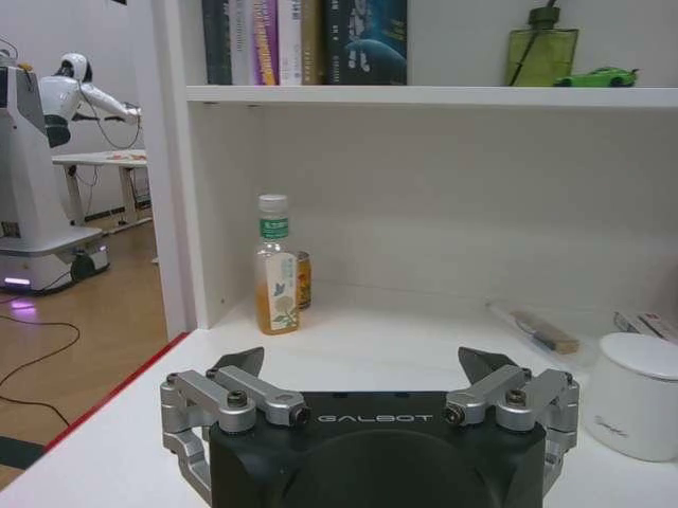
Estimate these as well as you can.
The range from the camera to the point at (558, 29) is 57.7 cm.
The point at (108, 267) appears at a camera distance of 297.1 cm.
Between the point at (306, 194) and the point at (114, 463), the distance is 52.0 cm.
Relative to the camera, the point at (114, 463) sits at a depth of 38.3 cm.
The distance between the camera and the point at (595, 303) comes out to 71.1 cm.
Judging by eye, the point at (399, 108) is 67.1 cm from the camera.
